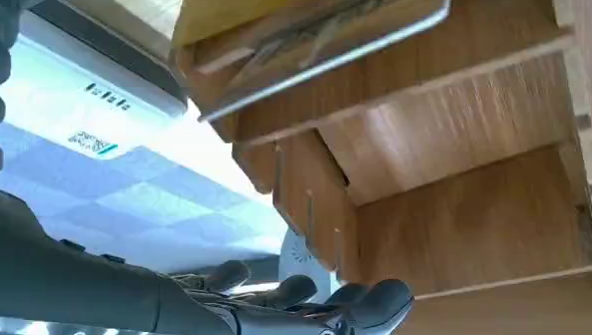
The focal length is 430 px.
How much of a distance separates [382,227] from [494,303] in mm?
60

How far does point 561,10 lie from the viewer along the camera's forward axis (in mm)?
97

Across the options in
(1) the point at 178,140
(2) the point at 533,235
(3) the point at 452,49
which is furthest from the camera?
(1) the point at 178,140

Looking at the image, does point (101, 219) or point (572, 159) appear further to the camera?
point (101, 219)

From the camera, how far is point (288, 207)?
0.169 m

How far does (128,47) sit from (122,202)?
7.671 ft

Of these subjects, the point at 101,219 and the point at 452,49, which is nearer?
the point at 452,49

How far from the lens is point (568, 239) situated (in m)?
0.154

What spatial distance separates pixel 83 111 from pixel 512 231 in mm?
208

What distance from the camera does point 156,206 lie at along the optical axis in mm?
2408

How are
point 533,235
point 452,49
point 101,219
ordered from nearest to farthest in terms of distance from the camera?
1. point 452,49
2. point 533,235
3. point 101,219

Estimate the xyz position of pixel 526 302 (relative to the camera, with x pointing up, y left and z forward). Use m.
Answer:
(-0.058, -0.100, 0.184)

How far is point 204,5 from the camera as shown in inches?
5.29

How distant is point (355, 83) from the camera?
128mm

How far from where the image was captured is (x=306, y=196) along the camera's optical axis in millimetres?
182

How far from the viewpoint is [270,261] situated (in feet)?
10.711

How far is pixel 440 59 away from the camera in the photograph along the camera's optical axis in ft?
0.377

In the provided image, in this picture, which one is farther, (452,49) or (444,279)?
(444,279)

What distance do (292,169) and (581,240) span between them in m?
0.108

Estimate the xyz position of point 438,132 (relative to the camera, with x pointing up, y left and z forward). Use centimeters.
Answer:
(1.4, -5.9, 18.0)

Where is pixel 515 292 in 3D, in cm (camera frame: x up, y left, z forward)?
(-5.5, -9.7, 18.8)

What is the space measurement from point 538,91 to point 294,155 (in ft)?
0.308
